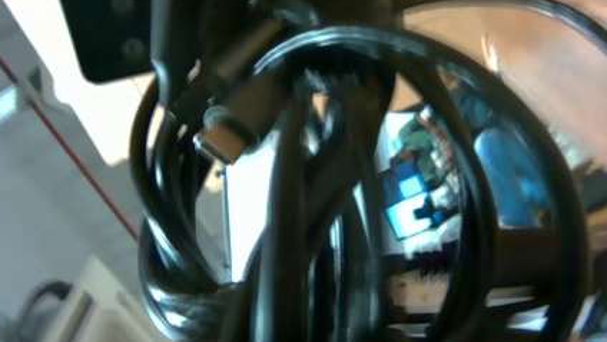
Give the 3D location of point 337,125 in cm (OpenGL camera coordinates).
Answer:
(0.8, 1.1, -10.8)

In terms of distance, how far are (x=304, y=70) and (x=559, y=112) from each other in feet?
2.142

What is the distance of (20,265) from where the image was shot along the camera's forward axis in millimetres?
3353

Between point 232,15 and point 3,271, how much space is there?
3.776 m

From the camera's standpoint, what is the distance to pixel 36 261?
3.452 meters

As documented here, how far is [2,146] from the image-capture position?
321.6 centimetres

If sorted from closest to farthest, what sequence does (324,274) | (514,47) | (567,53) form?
(324,274) → (567,53) → (514,47)

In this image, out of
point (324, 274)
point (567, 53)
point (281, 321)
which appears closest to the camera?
point (281, 321)

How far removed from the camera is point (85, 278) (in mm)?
3773

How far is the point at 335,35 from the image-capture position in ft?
0.371

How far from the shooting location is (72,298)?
3.618m

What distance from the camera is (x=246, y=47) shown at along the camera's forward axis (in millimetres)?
136

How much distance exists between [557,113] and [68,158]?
12.235 feet

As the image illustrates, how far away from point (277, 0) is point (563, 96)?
1.953 ft

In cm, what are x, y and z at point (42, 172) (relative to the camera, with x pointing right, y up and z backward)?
(-195.3, -0.8, -347.5)

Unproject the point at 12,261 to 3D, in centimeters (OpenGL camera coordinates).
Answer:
(-203.7, -62.8, -328.8)

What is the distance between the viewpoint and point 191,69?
0.471ft

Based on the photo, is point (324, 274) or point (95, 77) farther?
point (95, 77)

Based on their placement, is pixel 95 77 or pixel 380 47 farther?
pixel 95 77

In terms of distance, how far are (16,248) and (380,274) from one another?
12.623 ft

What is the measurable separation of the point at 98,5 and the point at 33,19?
0.882 meters

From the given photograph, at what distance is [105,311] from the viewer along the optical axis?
3.808 metres

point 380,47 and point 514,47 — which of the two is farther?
point 514,47
